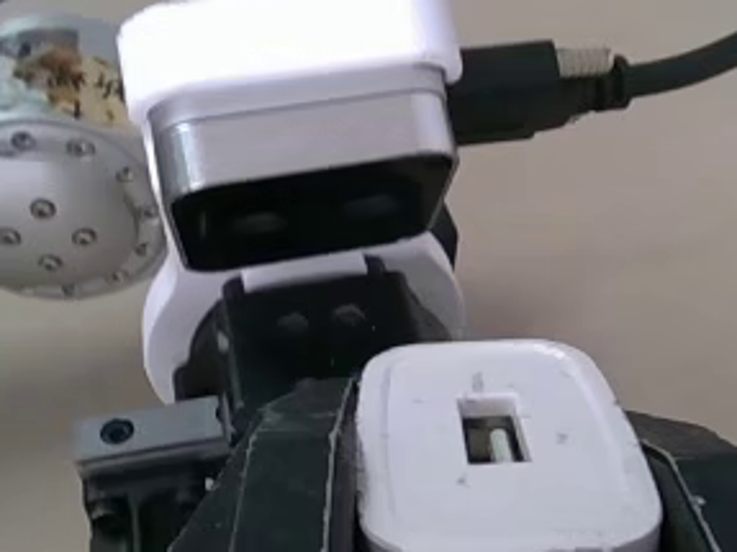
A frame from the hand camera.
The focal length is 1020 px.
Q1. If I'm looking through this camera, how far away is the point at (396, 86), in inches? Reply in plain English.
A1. Looking through the camera, the point at (396, 86) is about 6 in away.

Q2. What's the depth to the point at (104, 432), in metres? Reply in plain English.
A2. The range from the camera to the point at (104, 432) is 0.18 m.

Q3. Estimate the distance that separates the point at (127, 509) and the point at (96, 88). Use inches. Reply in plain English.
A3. In the real scene, the point at (127, 509) and the point at (96, 88) are separated by 4 in, point to point.

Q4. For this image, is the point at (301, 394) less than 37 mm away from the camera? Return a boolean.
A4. False

